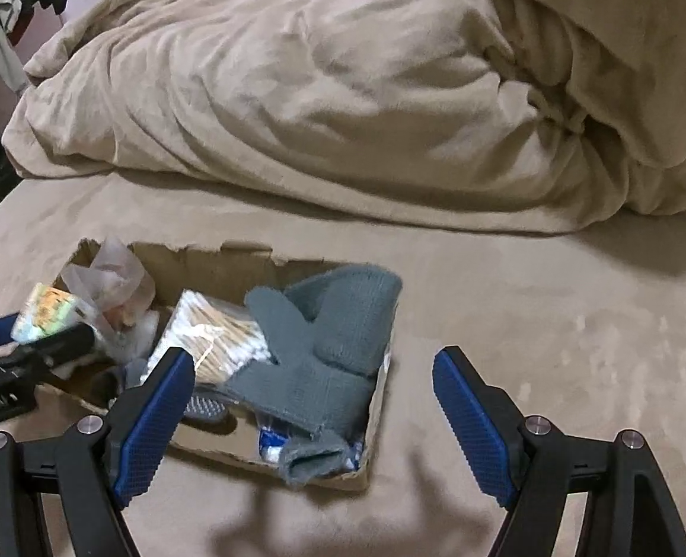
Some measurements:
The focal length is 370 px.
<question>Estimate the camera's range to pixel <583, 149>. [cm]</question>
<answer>I'd say 30.0 centimetres.</answer>
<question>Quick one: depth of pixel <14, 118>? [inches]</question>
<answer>It's about 16.8 inches away.</answer>
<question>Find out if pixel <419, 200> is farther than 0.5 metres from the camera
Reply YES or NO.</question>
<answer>NO</answer>
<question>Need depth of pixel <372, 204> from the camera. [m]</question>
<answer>Roughly 0.331 metres.</answer>
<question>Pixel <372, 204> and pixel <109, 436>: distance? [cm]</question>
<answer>They're about 29.5 centimetres apart.</answer>
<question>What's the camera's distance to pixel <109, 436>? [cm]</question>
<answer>Depth: 7.0 centimetres.</answer>
